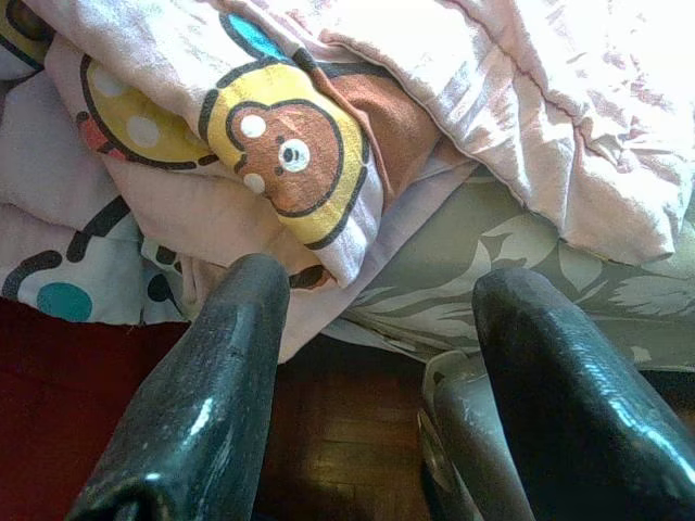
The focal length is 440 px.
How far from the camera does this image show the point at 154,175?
18.7 centimetres

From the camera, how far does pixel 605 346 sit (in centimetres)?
6.5

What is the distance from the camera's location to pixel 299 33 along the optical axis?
7.31 inches

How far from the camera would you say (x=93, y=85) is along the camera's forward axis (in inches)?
6.91

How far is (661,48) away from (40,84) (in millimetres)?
321

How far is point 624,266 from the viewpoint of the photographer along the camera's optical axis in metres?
0.24

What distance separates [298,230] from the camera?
172 mm

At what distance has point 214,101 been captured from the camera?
0.17 meters

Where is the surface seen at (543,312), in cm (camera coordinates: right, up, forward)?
(3.3, -0.9, 7.4)

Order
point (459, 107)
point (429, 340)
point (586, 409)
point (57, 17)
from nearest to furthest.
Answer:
point (586, 409)
point (57, 17)
point (459, 107)
point (429, 340)

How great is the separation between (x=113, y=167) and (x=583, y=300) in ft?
0.87

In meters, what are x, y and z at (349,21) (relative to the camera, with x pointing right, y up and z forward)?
(0.001, 0.105, 0.192)

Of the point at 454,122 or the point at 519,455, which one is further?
the point at 454,122

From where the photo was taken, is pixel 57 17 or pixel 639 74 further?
pixel 639 74

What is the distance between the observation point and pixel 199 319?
7.2cm

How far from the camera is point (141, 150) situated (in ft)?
0.59

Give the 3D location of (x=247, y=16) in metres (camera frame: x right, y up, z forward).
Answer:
(-0.042, 0.102, 0.183)

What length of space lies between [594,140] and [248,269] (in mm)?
201

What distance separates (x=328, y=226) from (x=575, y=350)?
0.393 ft

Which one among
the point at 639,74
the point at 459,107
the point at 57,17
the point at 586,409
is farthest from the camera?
the point at 639,74

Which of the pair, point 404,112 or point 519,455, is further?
point 404,112

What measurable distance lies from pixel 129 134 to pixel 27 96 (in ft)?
0.22

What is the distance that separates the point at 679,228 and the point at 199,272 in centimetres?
24.0
